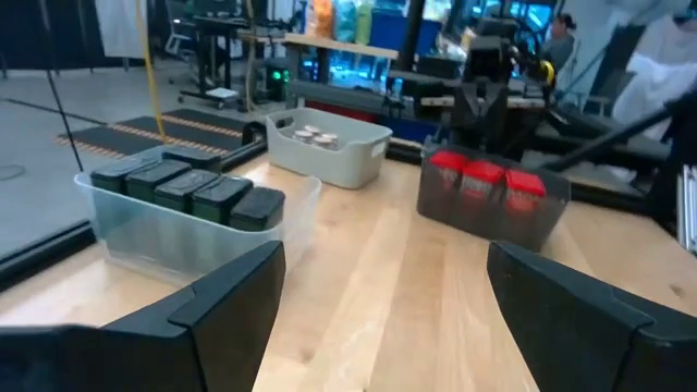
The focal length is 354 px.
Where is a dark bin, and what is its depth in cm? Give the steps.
Pixel: (492, 193)
Endpoints: (420, 176), (559, 217)
Size in pixels = sqrt((559 - 420)^2 + (217 - 176)^2) = 145 px
Physical size: about 18.3 cm
Distance from the camera = focal length * physical size / size in pixels = 354 * 18.3 / 145 = 44.7 cm
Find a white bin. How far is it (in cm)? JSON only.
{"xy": [328, 142], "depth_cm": 57.8}
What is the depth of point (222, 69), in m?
4.653
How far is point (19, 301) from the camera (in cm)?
27.8
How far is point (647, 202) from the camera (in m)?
0.650
